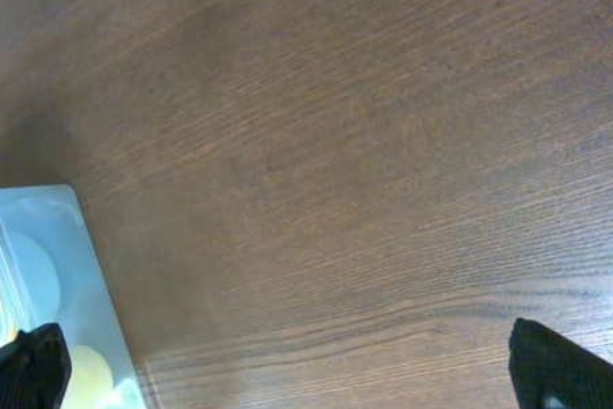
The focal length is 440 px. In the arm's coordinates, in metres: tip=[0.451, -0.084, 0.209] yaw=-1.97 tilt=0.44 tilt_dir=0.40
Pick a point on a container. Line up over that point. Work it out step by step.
Container: at (22, 221)
Going straight down, the gripper lands at: (382, 200)
Offset right in the picture ≈ -0.256 m
Offset up in the picture ≈ -0.022 m
Picture right, in the arm's axes = (cos(yaw), sin(yaw)) = (cos(-1.97), sin(-1.97)) = (-0.389, -0.921)
Picture up, in the arm's axes = (-sin(yaw), cos(yaw)) = (0.921, -0.389)
Move = offset right × picture right + offset up × picture up = -0.256 × (-0.389, -0.921) + (-0.022) × (0.921, -0.389) = (0.079, 0.244) m
Goal = tip + move = (0.451, -0.084) + (0.079, 0.244) = (0.530, 0.160) m
Distance to move = √(0.079² + 0.244²) = 0.256 m
Already lined up (within 0.02 m)? 0.256 ≥ 0.02, so no
